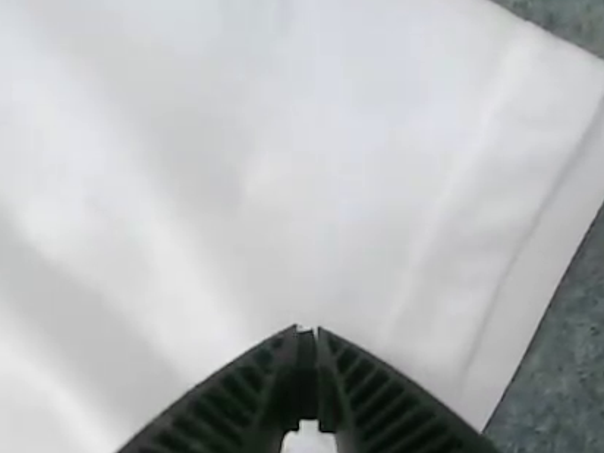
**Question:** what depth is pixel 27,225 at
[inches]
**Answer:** 5 in.

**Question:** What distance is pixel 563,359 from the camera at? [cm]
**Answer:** 13 cm.

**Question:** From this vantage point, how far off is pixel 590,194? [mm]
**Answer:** 130 mm.

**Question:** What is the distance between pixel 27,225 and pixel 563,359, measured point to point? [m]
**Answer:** 0.11 m.

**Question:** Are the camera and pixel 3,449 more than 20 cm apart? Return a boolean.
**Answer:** False

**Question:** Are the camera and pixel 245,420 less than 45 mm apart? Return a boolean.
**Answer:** False

